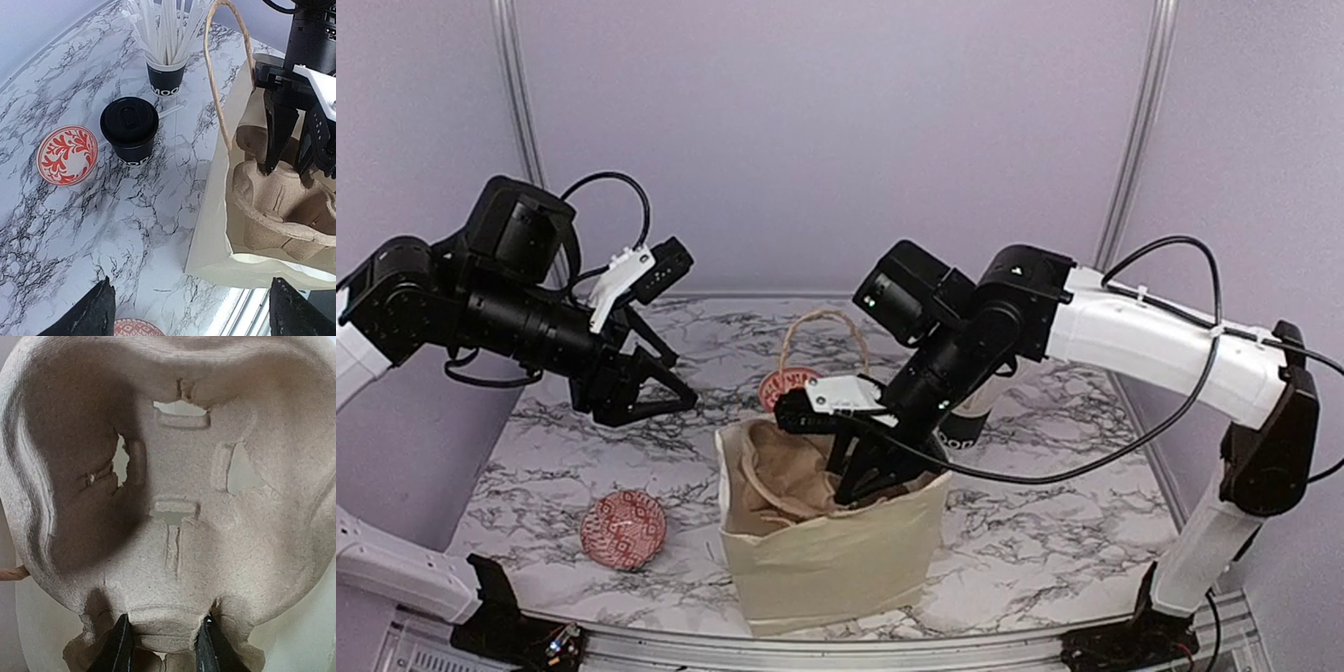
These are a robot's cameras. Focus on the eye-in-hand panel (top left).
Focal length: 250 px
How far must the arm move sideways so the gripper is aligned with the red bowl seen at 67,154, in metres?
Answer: 0.23 metres to the left.
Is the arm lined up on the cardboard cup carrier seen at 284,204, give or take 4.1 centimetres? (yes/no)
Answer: No
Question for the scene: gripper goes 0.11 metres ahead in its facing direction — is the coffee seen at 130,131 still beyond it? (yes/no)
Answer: Yes
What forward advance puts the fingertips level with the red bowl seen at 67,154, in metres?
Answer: Close to 0.33 metres.
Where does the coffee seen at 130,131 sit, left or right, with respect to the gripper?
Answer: Left.
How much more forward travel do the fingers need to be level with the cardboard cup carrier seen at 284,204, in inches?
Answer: About 5 inches.
